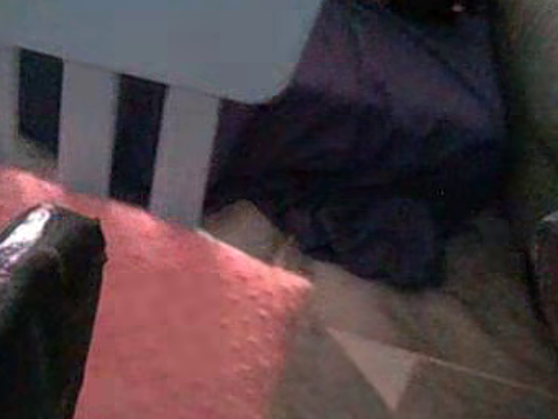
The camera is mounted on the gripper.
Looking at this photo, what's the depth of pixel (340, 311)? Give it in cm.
97.9 cm
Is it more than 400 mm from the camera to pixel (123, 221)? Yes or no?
yes
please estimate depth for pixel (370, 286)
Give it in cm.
101.8 cm
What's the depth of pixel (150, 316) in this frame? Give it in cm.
48.8 cm
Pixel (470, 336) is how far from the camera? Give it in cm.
99.4 cm
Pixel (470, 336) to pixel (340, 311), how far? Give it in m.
0.199 m
